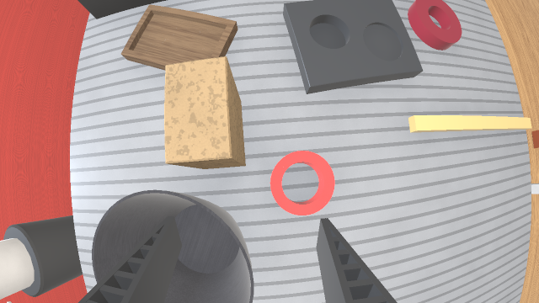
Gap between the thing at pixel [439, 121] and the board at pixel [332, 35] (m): 0.04
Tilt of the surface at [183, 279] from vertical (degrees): 11
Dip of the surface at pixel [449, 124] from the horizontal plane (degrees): 0
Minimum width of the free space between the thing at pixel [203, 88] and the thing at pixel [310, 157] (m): 0.02
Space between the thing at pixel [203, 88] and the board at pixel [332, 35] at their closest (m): 0.06
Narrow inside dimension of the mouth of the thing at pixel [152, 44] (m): 0.05
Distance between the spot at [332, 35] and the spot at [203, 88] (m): 0.15
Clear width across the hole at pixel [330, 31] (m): 0.04
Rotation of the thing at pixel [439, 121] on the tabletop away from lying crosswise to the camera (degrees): 3
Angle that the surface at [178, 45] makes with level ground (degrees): 0
